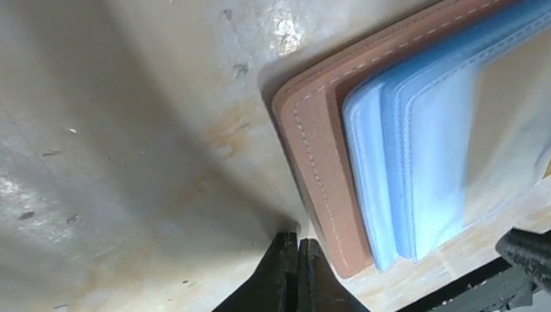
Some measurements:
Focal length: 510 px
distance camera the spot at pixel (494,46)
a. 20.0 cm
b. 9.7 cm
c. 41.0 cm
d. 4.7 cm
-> b
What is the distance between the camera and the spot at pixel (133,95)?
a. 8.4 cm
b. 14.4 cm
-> a
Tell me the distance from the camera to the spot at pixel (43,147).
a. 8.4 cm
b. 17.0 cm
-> a
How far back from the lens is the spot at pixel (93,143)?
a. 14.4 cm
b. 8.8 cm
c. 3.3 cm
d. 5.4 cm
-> b
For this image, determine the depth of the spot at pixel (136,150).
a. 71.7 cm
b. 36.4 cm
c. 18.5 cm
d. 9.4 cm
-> d
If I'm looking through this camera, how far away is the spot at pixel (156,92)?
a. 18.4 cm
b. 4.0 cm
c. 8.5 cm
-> c
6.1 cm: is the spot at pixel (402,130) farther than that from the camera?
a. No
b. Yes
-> b
